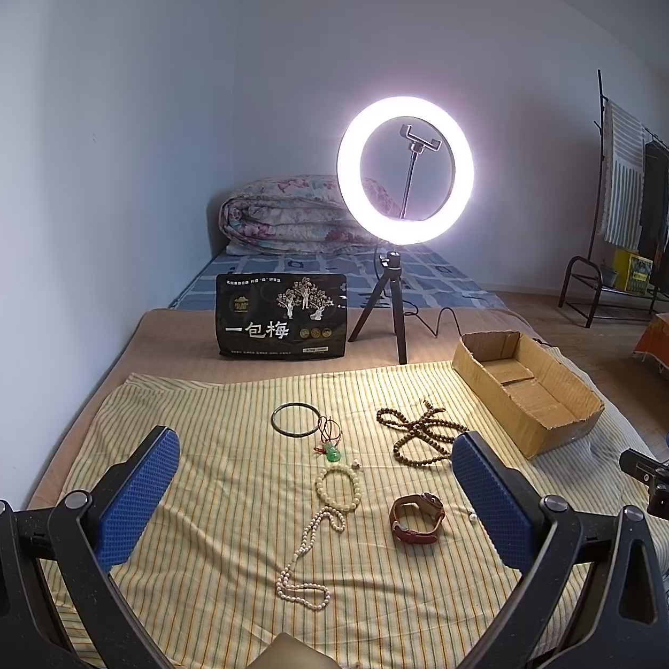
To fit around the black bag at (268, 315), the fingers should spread 15.2 cm.
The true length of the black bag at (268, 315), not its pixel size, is 23.4 cm.
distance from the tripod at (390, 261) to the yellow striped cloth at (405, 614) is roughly 52.8 cm
